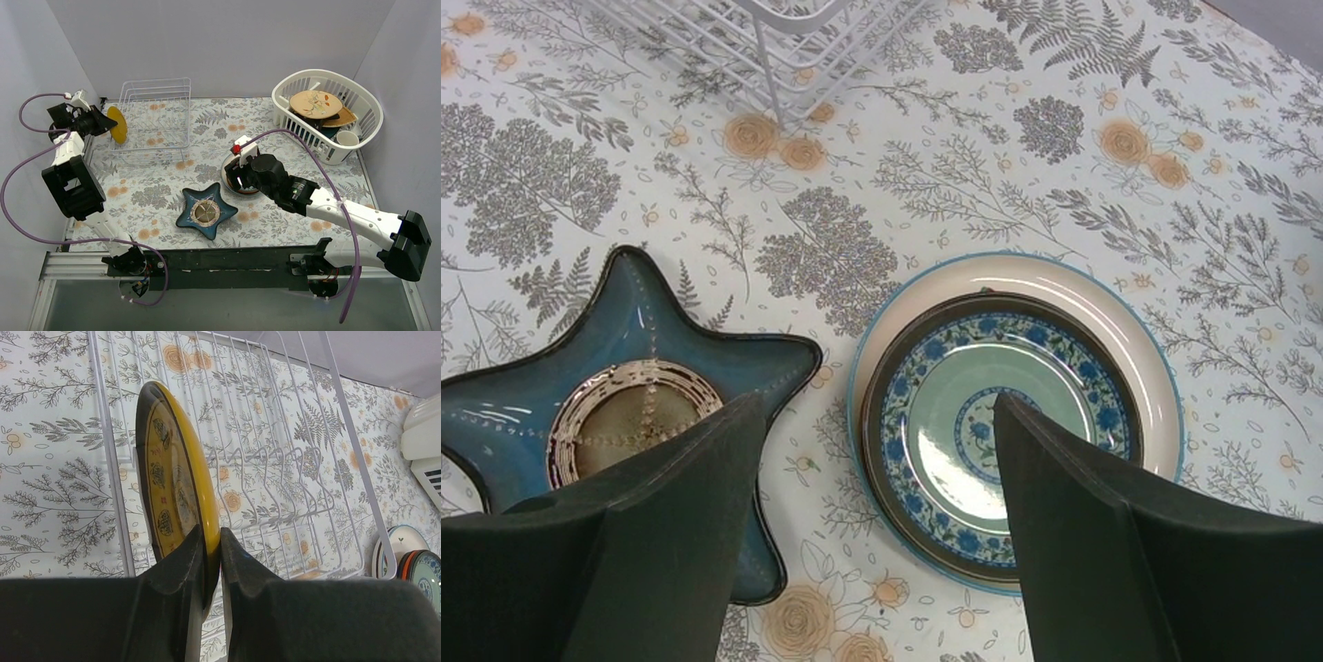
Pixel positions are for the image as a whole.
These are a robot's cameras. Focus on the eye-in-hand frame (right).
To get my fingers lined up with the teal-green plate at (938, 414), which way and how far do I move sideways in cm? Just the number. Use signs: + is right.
3.3
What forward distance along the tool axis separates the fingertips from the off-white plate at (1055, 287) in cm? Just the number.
17.1
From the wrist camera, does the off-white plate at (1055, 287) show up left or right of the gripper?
right
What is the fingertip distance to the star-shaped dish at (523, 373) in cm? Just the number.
25.2
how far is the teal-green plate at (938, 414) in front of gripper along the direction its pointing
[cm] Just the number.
8.0
